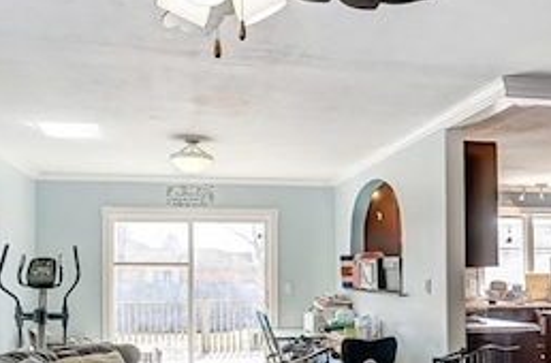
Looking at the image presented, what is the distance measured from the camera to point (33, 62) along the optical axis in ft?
11.7

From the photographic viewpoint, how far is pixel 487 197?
15.6ft

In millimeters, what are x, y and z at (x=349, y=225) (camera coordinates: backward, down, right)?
(-7293, 543, 899)

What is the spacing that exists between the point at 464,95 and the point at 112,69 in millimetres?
2147

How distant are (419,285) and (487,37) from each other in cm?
246

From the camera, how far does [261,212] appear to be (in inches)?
309

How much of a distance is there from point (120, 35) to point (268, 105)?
1.47m

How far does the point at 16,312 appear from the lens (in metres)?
6.10

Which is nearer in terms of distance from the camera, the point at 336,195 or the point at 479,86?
the point at 479,86

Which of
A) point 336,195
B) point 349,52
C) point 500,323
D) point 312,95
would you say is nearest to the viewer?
point 349,52

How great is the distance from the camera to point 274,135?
17.6ft

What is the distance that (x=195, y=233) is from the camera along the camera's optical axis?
786 centimetres

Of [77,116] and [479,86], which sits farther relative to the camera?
[77,116]

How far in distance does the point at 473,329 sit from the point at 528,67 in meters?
2.16

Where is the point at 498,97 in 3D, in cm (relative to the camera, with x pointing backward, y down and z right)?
(-376, -50, 137)

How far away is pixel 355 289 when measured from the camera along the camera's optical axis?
6.66 m

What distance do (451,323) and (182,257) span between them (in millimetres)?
4245

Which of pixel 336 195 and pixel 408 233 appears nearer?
pixel 408 233

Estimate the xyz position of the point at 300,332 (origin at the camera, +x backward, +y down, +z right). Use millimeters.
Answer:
(-7412, 1862, 320)

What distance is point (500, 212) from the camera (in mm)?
8415

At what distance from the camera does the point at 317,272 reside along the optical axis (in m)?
7.87

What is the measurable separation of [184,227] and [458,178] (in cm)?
422

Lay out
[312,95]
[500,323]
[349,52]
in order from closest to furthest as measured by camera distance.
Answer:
[349,52], [312,95], [500,323]
